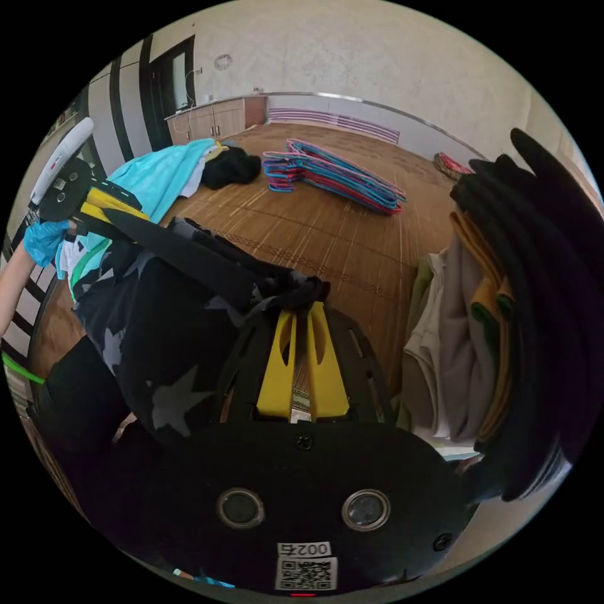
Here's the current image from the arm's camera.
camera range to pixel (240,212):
369mm
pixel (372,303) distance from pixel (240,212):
353mm
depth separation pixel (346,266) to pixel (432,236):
96mm
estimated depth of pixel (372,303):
284mm
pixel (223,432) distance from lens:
45mm
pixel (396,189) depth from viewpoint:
332mm
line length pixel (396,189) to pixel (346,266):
248mm
